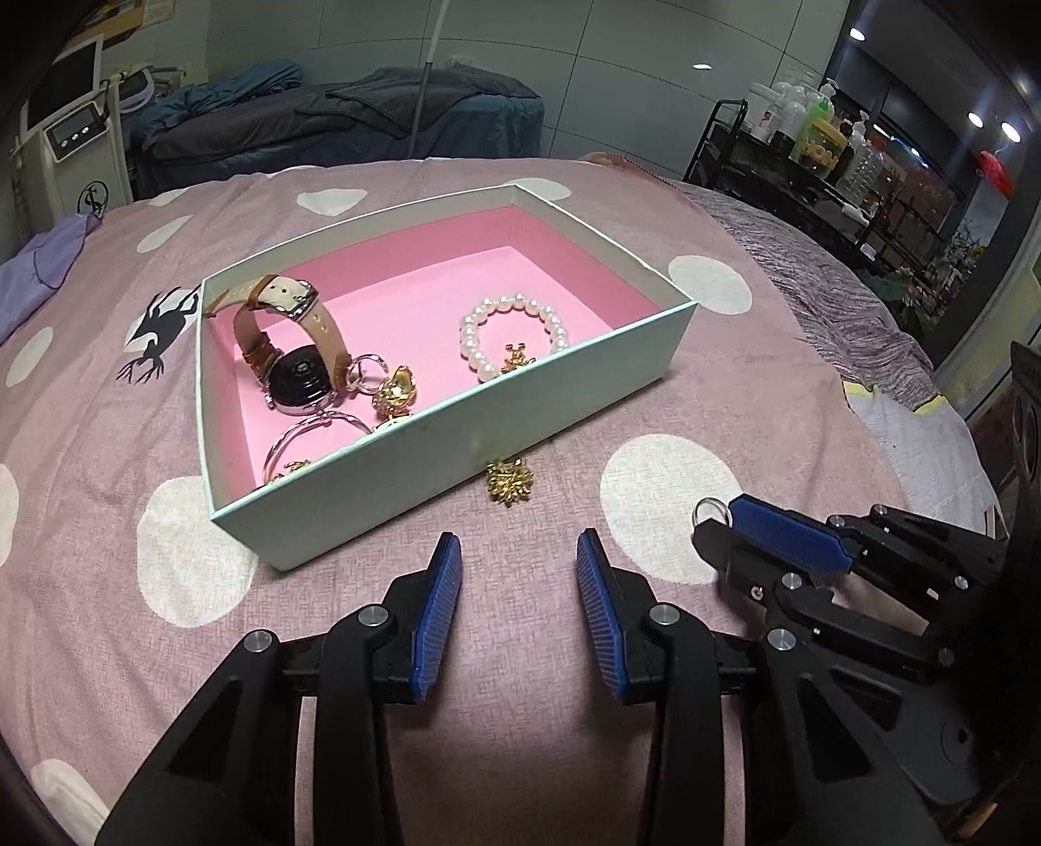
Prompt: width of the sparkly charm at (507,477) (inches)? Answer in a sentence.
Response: To grasp the sparkly charm at (507,477), the gripper must open about 0.7 inches.

